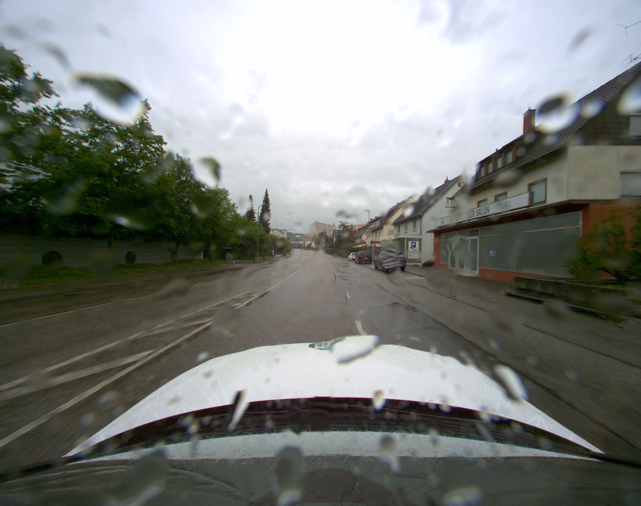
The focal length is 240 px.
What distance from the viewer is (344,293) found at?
920 cm

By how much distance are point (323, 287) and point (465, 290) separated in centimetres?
576

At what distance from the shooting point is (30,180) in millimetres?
10318

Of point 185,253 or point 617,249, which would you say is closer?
point 617,249

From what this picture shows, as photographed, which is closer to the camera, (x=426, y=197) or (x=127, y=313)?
(x=127, y=313)

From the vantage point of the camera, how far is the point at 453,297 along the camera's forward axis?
8.14 metres

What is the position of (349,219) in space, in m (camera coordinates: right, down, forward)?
(7.95, -10.68, 79.51)

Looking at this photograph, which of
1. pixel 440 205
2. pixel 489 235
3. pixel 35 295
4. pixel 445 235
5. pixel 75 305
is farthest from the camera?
pixel 440 205

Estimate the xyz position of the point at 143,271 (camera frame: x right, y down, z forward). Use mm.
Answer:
(-11632, 1276, 15343)

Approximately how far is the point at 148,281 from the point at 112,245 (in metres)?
4.58

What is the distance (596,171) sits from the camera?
1105 centimetres

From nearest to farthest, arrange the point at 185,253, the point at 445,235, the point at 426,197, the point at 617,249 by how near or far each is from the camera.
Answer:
the point at 617,249
the point at 445,235
the point at 185,253
the point at 426,197

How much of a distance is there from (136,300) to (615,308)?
12760mm

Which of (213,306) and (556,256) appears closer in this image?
(213,306)

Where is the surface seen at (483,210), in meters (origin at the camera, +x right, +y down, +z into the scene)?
(8.63, -2.19, 13.09)

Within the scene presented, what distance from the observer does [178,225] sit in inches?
689

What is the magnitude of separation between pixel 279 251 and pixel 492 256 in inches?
2256

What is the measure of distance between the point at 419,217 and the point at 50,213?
99.5 feet

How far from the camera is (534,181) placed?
1299cm

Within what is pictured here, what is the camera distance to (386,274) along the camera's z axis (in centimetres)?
1677

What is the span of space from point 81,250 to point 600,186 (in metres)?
28.0

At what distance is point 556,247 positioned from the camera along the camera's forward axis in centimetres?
943

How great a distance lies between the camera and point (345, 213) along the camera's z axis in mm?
79872
